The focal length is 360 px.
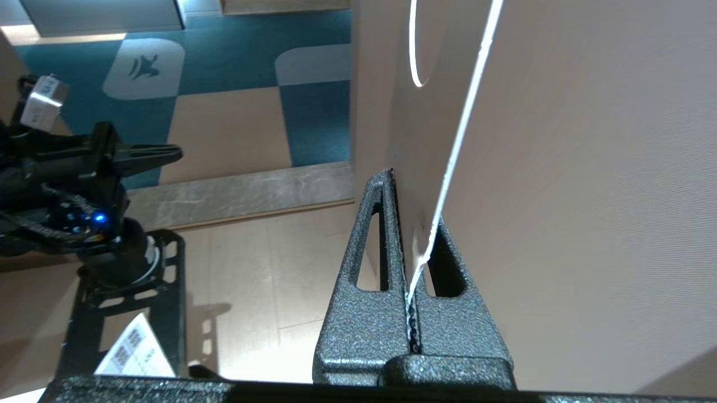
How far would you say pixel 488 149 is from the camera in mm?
434

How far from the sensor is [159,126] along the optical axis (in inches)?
65.84

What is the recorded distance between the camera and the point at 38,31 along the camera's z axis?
7.209ft

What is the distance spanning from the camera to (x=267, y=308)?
3.574 feet

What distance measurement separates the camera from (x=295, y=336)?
3.389 feet

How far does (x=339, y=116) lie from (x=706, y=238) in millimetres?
1623

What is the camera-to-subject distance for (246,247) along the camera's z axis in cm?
123.8

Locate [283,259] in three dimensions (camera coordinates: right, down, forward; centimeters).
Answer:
(-24.4, 18.5, 120.7)

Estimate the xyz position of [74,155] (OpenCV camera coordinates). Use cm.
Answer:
(-30.6, -5.3, 39.3)

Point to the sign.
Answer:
(459, 134)

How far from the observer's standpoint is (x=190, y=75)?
1984 millimetres

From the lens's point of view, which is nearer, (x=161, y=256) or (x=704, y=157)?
(x=704, y=157)

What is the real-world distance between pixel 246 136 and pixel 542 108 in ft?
4.864

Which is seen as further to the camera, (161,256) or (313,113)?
(313,113)

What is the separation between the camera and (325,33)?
2.373 m

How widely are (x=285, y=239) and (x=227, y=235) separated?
0.209 meters

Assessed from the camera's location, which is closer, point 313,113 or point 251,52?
point 313,113

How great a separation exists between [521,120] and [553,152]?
5.3 centimetres
